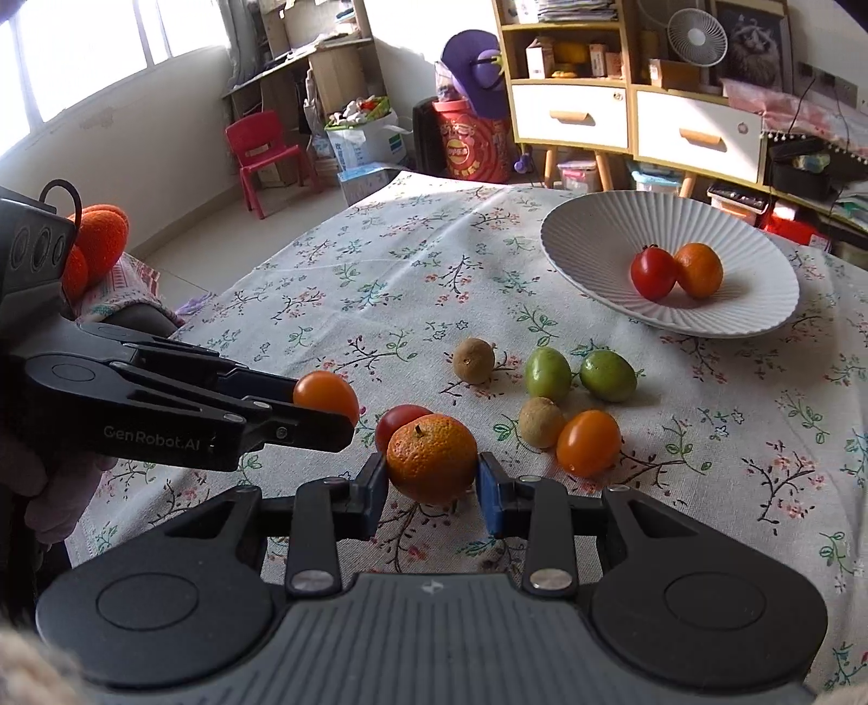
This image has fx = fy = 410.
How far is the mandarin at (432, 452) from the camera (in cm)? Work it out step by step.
Physical size ≈ 3.1 cm
Endpoints: (426, 504), (437, 413)
Apparent size = √((437 - 426)² + (504 - 413)²) = 92 px
Distance = focal length · physical size / apparent size = 410 · 3.1 / 92 = 13.8 cm
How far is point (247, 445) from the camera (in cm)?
12.3
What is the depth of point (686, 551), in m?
0.056
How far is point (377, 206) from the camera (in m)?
0.495
